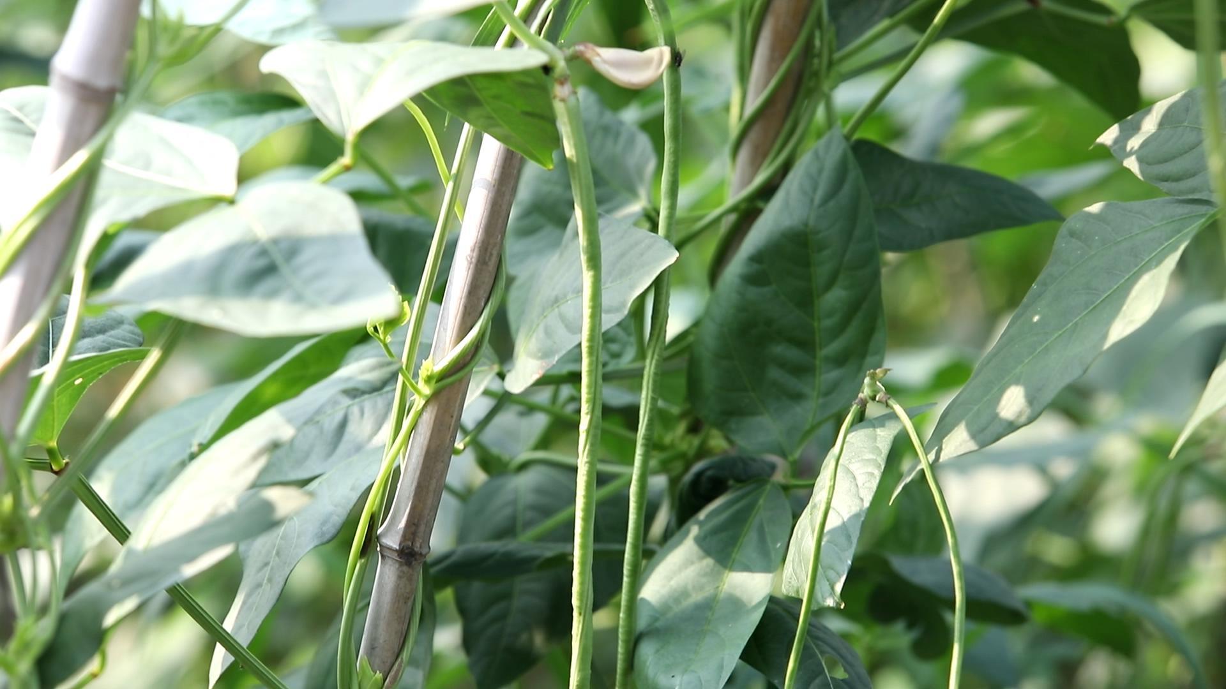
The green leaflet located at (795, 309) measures 7 centimetres across.
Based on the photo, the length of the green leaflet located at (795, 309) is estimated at 12 centimetres.
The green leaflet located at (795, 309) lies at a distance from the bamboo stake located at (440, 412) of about 14 centimetres.
